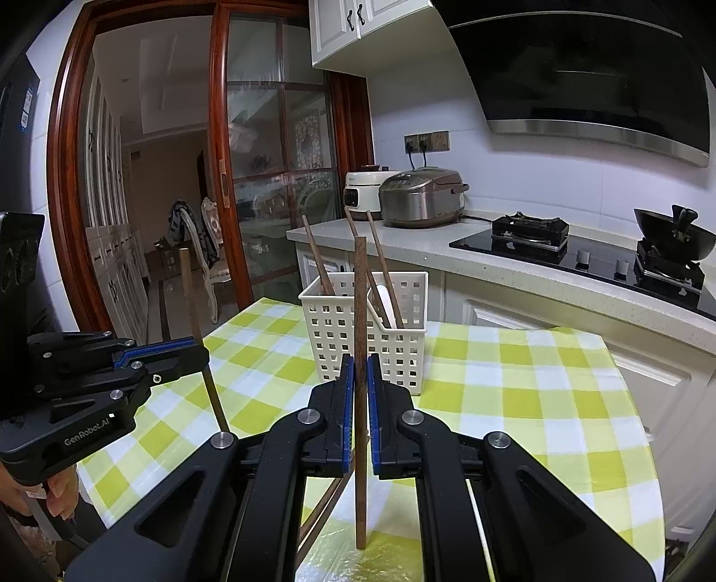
Can you tell if the surface at 257,341 is closer to the camera than the surface at 247,126?
(A) No
(B) Yes
B

Which of the surface at 417,210 and the surface at 255,314 is at the greater distance from the camera?
(A) the surface at 417,210
(B) the surface at 255,314
A

Depth ordering question: the surface at 252,98 in front of the surface at 305,184 relative to the camera?
(A) No
(B) Yes
B

So how far is the surface at 247,126 from the surface at 252,98?
(A) 0.25 m
(B) 0.41 m
(C) 0.15 m
C

does the camera sit more than 0.2 m from the surface at 352,285
(A) Yes
(B) No
A

how far is it the surface at 417,210 to the surface at 255,314
(A) 0.61 m
(B) 0.37 m
A

